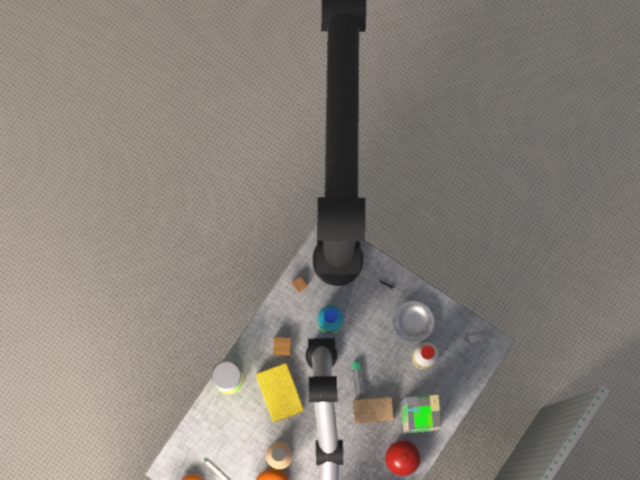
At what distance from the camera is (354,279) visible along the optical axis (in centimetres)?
379.7

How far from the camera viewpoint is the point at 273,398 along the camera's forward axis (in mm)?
3730

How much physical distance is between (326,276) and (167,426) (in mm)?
1082

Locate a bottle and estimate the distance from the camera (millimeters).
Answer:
(425, 355), 3639 millimeters

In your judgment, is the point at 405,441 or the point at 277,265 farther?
the point at 277,265

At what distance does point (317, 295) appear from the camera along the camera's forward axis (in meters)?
3.804

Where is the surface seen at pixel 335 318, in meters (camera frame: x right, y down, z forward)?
(0.034, 0.170, 3.669)

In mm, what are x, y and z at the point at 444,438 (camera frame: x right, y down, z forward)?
(276, 440, 3758)

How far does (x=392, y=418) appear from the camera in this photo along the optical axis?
3727mm

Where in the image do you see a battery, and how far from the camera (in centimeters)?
(358, 378), 375.6 centimeters

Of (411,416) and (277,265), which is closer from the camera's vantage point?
(411,416)

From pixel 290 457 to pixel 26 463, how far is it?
1278mm

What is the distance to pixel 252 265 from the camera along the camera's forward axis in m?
4.734

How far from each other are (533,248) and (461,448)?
1.948 feet

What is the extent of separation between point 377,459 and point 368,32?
5.015 ft

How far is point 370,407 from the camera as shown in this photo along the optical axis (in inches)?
146.88

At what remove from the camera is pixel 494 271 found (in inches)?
186.39

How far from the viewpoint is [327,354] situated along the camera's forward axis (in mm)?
3583
